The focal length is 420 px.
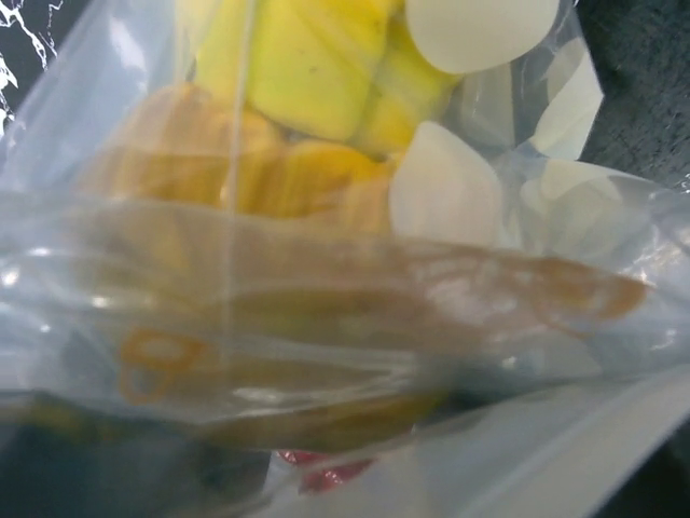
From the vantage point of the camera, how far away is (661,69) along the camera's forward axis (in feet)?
0.41

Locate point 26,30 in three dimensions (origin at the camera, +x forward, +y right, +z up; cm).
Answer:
(20.5, -15.8, 11.4)

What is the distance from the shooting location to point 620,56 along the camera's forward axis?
12.8 cm

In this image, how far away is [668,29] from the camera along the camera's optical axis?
0.12 metres

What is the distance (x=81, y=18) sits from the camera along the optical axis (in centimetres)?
19.1

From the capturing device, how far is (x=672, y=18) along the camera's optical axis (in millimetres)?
120

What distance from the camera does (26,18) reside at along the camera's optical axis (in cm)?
20.2

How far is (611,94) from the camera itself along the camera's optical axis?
134 millimetres

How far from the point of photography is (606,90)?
133 millimetres

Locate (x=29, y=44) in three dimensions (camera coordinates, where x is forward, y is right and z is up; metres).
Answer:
(0.209, -0.160, 0.109)

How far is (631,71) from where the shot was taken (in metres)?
0.13
